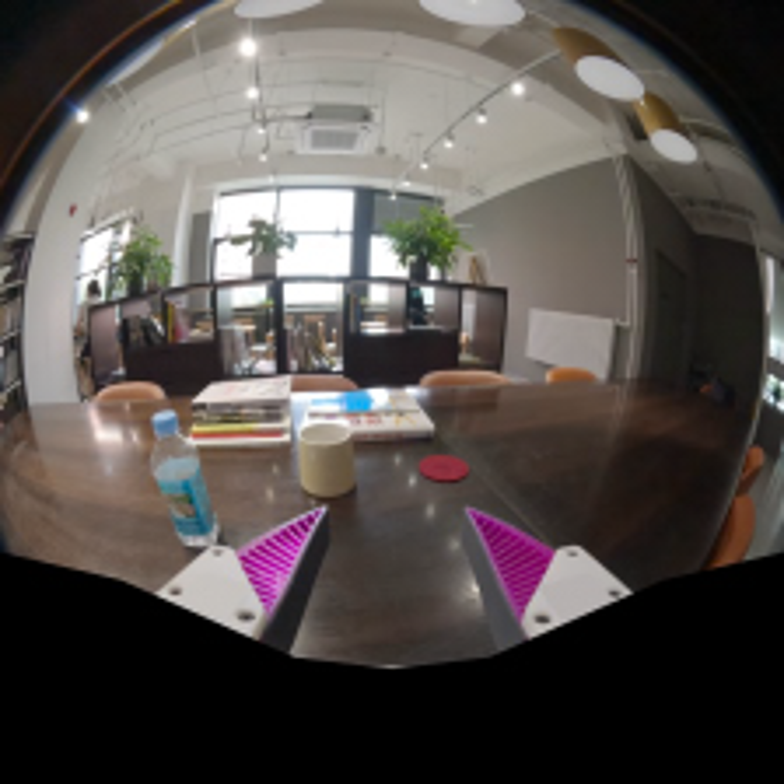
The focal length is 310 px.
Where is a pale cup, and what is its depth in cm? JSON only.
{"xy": [323, 453], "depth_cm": 41.6}
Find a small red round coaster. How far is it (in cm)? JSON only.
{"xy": [442, 467], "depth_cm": 52.5}
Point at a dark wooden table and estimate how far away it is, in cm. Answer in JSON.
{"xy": [596, 474], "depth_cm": 48.0}
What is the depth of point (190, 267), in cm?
485.4
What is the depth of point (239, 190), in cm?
471.3
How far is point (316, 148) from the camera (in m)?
2.868
